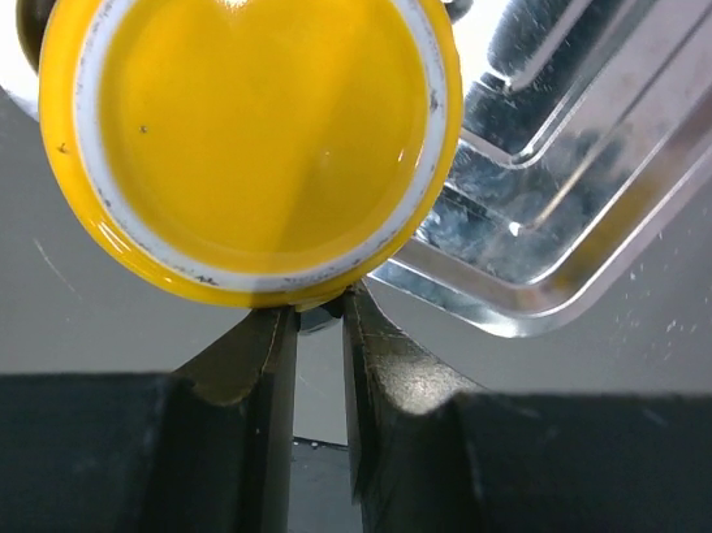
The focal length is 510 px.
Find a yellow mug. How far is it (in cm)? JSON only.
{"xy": [250, 72], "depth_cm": 9.2}
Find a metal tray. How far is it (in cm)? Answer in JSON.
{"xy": [588, 12], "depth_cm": 17.8}
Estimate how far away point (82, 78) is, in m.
0.086
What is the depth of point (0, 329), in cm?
21.7
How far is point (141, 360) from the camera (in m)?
0.230
